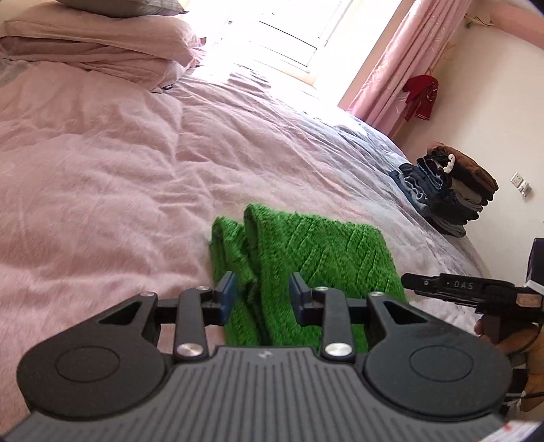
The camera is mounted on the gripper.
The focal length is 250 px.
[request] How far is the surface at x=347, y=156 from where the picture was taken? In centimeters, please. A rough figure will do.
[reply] Roughly 73 cm.
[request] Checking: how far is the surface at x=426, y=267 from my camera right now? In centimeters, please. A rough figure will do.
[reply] The camera is 44 cm from the surface at x=426, y=267.
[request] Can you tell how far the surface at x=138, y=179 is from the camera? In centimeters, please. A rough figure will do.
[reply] About 29 cm from the camera.
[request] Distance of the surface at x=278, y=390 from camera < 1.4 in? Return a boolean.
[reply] false
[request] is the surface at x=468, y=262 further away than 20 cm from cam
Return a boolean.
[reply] true
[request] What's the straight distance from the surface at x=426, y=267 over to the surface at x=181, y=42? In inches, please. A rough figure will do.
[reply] Roughly 30 in in a straight line.
